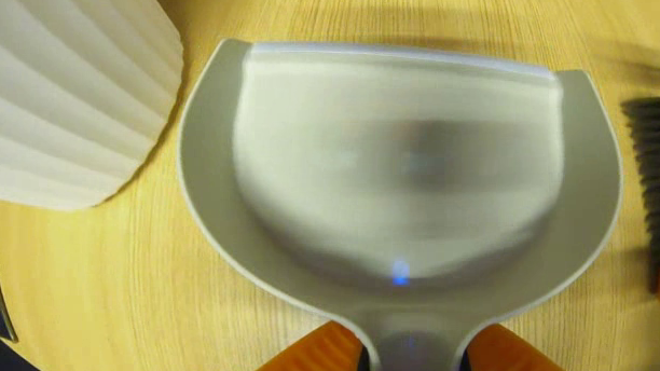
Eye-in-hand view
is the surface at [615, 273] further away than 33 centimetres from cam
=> no
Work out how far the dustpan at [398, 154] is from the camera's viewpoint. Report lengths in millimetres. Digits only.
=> 159
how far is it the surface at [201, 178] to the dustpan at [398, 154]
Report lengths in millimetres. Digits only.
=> 90
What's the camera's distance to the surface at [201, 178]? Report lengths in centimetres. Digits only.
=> 13.8
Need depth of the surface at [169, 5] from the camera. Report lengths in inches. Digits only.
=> 9.0
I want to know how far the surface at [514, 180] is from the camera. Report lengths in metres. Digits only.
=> 0.148
